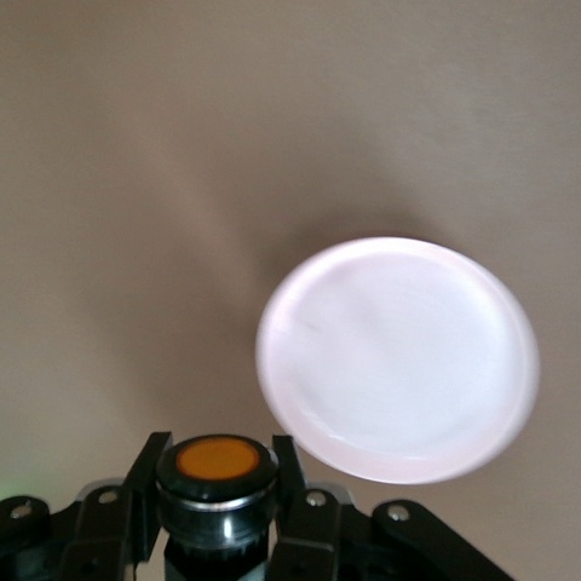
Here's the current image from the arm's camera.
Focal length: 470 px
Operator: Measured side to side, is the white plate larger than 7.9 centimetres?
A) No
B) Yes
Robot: B)
